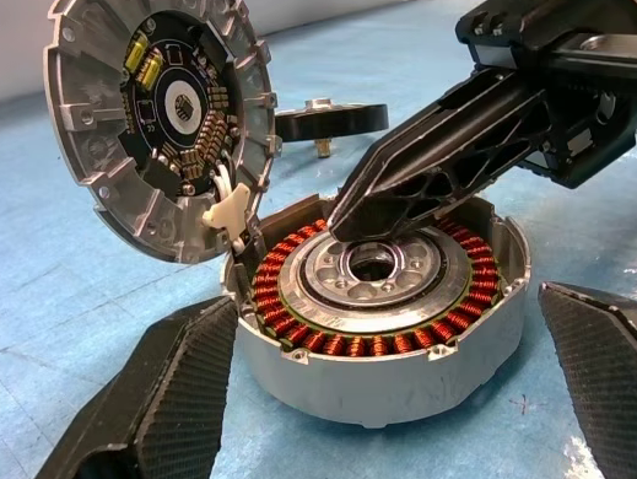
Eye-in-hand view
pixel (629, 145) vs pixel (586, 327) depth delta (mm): 62
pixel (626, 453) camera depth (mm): 71
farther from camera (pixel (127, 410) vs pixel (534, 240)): pixel (534, 240)
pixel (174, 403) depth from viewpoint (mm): 71
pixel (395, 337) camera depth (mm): 121
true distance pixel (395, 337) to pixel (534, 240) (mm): 95
